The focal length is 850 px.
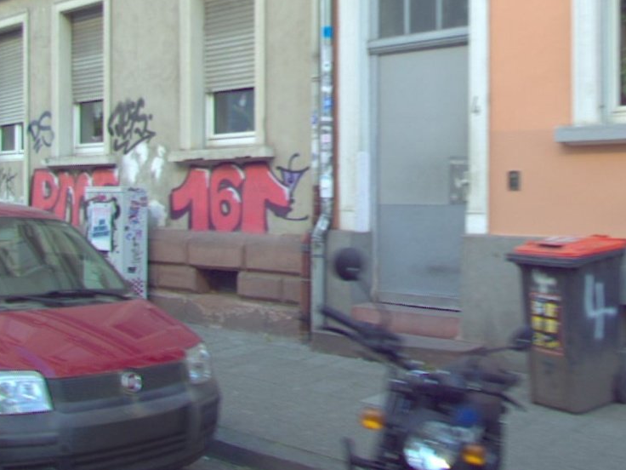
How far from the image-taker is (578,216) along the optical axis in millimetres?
6046

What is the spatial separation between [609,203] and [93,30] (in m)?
7.22

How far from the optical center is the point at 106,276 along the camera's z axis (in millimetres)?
5105

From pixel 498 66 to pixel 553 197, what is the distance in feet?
3.59

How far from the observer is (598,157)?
5.92m

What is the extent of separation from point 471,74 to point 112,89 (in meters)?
4.97

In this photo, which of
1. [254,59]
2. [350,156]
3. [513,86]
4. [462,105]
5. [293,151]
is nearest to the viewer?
[513,86]

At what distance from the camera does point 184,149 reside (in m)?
9.09

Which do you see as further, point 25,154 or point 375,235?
point 25,154

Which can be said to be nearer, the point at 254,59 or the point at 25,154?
the point at 254,59

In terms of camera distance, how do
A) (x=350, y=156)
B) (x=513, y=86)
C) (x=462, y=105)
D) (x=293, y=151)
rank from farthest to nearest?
(x=293, y=151)
(x=350, y=156)
(x=462, y=105)
(x=513, y=86)

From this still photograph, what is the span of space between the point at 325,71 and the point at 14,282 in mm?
3176

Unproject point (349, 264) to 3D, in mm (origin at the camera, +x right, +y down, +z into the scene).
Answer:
(324, 244, 7483)

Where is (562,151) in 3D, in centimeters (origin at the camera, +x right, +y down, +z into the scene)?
(184, -60, 610)

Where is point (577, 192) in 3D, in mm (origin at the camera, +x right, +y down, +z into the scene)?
(1920, -296, 6021)

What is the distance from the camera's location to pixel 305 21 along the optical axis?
788 centimetres

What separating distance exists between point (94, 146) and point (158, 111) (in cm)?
171

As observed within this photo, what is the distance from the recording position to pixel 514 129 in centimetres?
639

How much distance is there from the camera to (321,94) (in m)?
7.64

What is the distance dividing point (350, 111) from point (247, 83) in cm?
165

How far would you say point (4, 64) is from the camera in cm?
1248

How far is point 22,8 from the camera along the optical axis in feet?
38.2

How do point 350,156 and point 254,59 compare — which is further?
point 254,59
